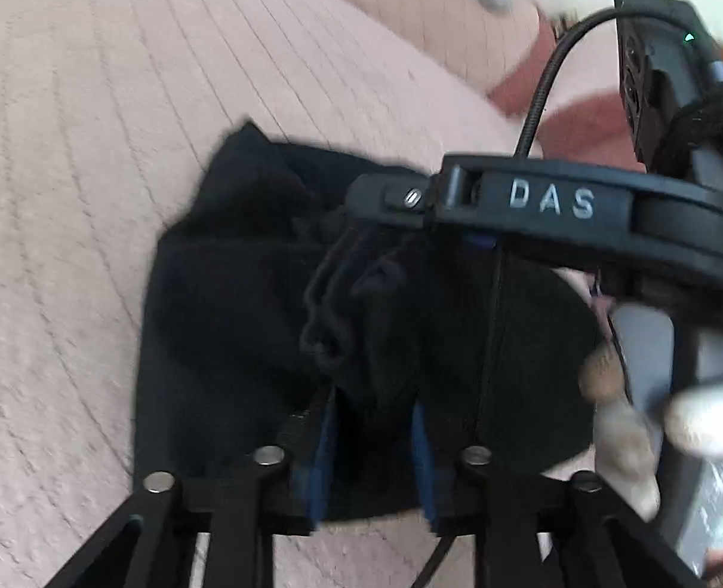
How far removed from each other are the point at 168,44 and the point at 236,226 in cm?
14.7

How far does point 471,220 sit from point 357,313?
0.05m

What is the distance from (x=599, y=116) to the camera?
0.57 m

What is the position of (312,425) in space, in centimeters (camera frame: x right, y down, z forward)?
(-1.3, 3.4, 9.0)

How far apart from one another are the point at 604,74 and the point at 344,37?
61.4 cm

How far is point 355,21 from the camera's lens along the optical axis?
0.35 m

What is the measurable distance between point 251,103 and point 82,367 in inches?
6.91

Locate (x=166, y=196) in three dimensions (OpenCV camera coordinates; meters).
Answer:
(-0.086, -0.042, 0.141)

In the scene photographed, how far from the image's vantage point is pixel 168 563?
0.143 ft

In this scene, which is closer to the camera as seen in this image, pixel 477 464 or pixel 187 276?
pixel 477 464

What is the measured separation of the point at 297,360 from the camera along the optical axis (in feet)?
0.42

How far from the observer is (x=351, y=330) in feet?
0.38

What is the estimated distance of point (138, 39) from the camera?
0.507ft

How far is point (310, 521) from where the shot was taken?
61 millimetres

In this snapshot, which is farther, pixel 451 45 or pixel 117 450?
pixel 451 45

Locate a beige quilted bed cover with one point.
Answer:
(49,125)

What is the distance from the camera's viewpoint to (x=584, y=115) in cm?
58.0

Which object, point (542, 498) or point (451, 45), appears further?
point (451, 45)
